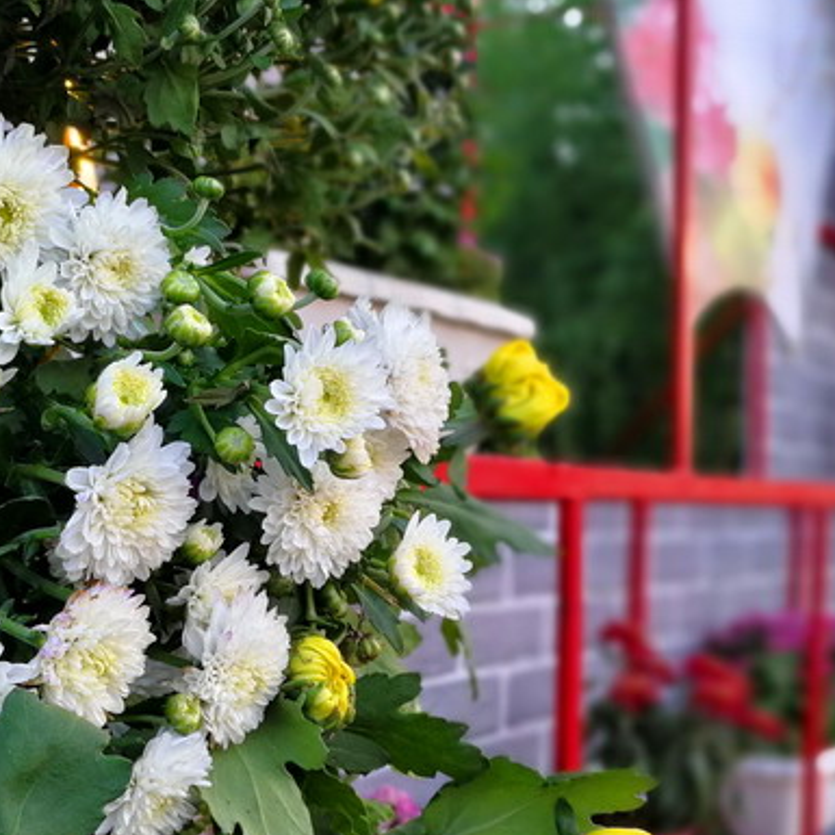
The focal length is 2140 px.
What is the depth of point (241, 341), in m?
1.232
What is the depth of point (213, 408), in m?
1.234
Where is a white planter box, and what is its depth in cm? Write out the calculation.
Position in the image: (439, 304)
Opposite edges: (267, 265), (534, 337)
Size in pixels = sqrt((534 - 267)^2 + (337 - 265)^2) = 277 px
Real size: about 22.3 cm
Distance = focal length * real size / size in pixels = 2140 * 22.3 / 277 = 172.3 cm
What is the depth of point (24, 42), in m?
1.336
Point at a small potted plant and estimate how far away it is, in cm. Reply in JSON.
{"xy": [669, 740], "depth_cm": 264.3}
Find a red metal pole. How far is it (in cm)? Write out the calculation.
Position in the image: (571, 638)
Opposite edges: (569, 771), (573, 499)
Size in pixels = sqrt((573 - 569)^2 + (771 - 499)^2) = 272 px
Real size: about 23.4 cm
Distance = focal length * real size / size in pixels = 2140 * 23.4 / 272 = 184.1 cm
